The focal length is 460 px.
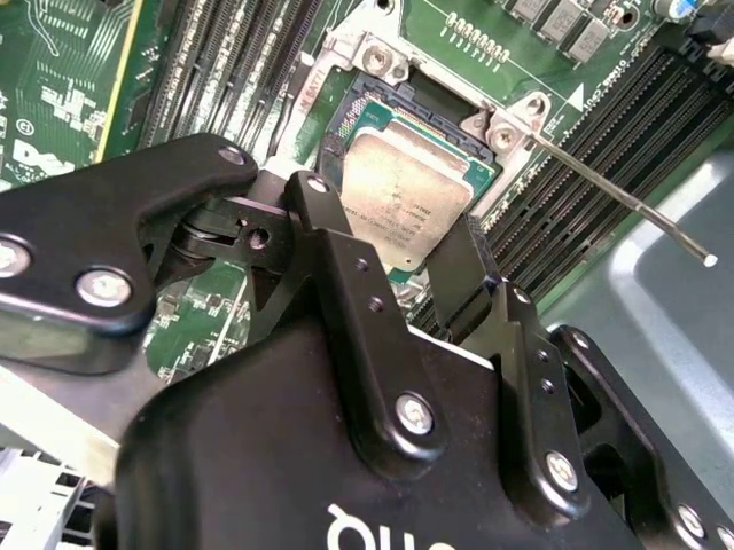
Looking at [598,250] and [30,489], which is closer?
[598,250]

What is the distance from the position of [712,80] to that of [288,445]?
0.150 m

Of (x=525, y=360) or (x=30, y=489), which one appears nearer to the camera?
(x=525, y=360)

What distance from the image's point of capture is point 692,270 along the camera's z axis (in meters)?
0.148

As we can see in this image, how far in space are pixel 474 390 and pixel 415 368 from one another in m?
0.020

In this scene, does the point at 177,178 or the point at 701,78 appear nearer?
the point at 177,178

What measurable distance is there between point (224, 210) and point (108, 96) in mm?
73

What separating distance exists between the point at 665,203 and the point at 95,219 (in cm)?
17.8

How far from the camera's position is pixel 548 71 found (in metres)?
0.137

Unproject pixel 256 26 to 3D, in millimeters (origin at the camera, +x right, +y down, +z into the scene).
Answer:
(-31, -70, 128)

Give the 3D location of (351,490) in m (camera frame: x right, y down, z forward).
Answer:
(-0.002, 0.029, 0.060)

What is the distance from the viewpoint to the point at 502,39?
132 millimetres

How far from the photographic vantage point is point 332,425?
66 millimetres

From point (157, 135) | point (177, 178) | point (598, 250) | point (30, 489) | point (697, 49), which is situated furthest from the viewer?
point (30, 489)

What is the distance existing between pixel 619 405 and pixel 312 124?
4.58 inches

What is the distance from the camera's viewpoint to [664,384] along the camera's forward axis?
0.453 feet

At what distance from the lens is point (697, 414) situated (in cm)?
12.6

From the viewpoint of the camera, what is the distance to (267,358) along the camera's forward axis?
0.070 meters

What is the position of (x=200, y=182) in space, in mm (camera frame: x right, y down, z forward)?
(-34, -19, 94)

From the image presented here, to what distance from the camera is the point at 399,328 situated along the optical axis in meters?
0.082

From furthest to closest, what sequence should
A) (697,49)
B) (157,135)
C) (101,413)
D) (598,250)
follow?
(598,250)
(157,135)
(697,49)
(101,413)

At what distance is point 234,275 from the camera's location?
18.2 cm

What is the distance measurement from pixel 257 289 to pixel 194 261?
1.6 centimetres
